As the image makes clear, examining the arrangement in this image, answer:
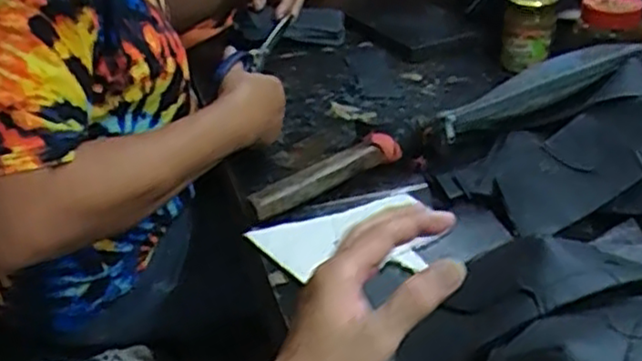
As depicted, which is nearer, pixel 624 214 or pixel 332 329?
pixel 332 329

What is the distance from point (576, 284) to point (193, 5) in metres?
0.737

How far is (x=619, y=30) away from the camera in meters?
0.789

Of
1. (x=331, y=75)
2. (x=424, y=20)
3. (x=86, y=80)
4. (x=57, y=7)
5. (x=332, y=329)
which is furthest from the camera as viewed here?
(x=424, y=20)

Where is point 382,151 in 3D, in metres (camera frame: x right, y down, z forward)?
(0.060, -0.029, 0.697)

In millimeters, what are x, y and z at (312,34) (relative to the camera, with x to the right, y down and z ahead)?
(-11, -206, 987)

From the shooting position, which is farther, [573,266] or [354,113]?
[354,113]

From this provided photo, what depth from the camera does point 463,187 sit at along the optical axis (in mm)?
666

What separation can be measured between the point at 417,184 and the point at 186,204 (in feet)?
0.897

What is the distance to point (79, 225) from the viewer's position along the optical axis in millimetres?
584

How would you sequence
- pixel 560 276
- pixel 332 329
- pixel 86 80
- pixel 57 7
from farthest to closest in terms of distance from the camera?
pixel 86 80
pixel 57 7
pixel 560 276
pixel 332 329

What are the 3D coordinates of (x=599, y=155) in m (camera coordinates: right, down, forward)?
(0.238, -0.022, 0.599)

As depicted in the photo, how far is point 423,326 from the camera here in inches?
18.32

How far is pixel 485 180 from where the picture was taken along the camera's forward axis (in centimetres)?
66.1

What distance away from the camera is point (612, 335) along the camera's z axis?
35.2 centimetres

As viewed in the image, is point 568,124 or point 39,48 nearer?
point 39,48

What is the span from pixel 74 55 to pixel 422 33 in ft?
1.901

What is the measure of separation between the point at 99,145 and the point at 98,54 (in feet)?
0.295

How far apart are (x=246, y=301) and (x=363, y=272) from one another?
43.9 centimetres

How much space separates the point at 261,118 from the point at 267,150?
77 mm

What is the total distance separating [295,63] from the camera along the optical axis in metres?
0.927

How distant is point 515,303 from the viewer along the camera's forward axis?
0.432m

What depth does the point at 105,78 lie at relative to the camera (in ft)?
2.144
